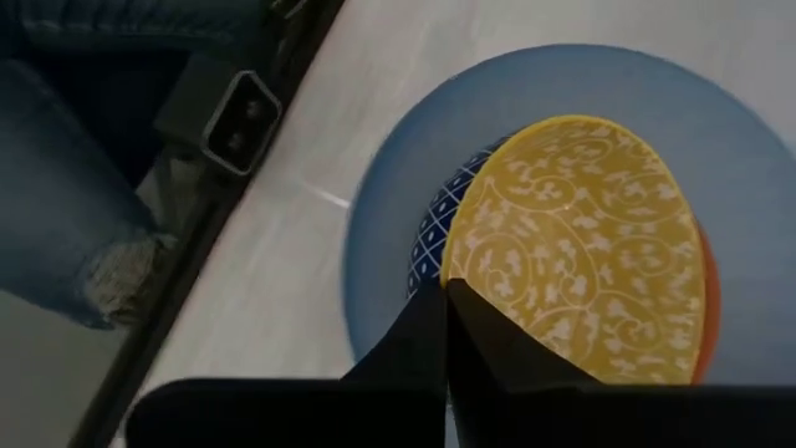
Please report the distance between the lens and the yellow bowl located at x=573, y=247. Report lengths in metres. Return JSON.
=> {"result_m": 0.149}
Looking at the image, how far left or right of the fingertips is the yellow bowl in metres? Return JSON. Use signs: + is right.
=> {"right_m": 0.054}
